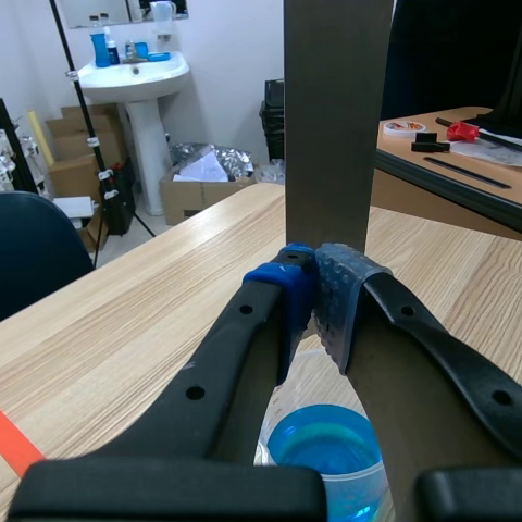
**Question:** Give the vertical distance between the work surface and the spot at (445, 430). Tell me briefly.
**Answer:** Its height is 24 cm.

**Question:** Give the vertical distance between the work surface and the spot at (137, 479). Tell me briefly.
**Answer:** It's 26 cm up.

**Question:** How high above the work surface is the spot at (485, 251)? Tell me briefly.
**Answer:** Its height is 0 cm.

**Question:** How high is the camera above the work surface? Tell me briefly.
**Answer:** It's 30 cm up.

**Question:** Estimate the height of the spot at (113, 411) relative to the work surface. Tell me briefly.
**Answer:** It's 0 cm up.

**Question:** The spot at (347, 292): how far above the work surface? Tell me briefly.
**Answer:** Its height is 23 cm.

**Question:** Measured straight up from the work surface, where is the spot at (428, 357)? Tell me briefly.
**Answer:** It's 24 cm up.

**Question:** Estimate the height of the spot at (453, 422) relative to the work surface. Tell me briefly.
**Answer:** Its height is 24 cm.

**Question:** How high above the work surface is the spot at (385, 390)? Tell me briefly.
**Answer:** It's 22 cm up.

